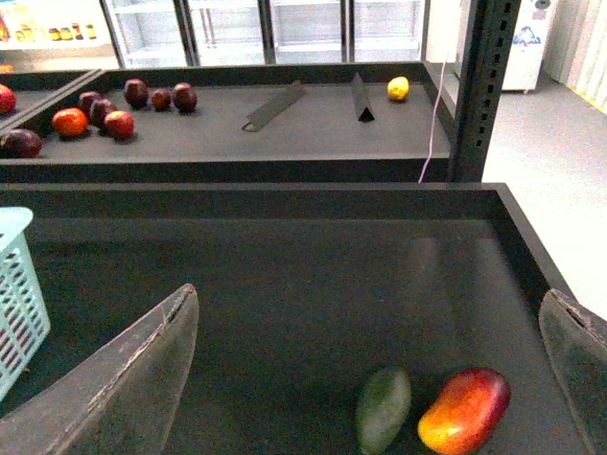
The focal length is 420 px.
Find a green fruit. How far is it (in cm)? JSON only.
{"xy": [382, 410], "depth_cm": 44.4}
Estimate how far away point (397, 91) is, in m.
1.304
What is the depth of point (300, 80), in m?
1.493
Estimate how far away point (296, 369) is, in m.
0.535
